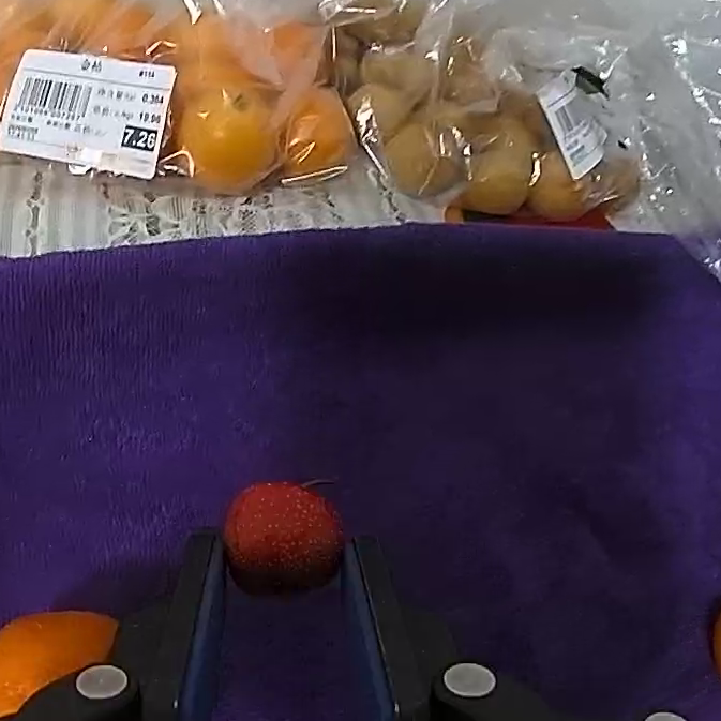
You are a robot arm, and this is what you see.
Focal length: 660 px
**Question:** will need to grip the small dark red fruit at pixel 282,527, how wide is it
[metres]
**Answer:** 0.021 metres.

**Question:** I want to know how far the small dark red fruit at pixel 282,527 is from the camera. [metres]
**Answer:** 0.114 metres.

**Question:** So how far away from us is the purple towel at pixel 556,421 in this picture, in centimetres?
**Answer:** 18.4 centimetres.

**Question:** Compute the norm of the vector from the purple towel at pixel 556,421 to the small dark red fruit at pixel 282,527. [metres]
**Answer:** 0.108 metres.

